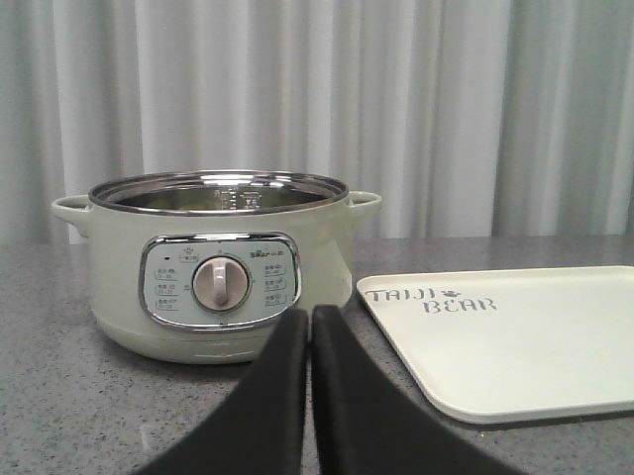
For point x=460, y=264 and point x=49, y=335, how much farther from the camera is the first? Depth difference is 211 millimeters.
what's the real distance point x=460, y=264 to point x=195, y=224 Somewhere around 434 millimeters.
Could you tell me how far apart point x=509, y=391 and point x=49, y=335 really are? 400 millimeters
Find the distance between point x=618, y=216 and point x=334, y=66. Roughly 555 millimeters in a straight line.
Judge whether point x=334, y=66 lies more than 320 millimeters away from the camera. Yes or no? yes
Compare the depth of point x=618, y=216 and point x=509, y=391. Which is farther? That's point x=618, y=216.
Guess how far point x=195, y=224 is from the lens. Estimated at 354 millimeters.
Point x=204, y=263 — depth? Depth: 351 millimeters.
